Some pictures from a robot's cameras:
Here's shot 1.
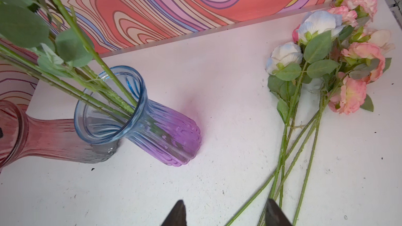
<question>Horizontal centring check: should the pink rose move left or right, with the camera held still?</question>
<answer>left</answer>
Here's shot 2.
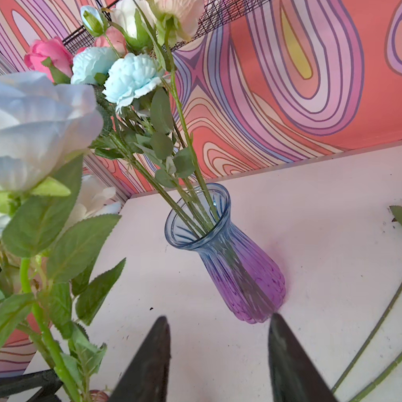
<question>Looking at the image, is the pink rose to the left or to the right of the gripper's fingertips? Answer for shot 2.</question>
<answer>left</answer>
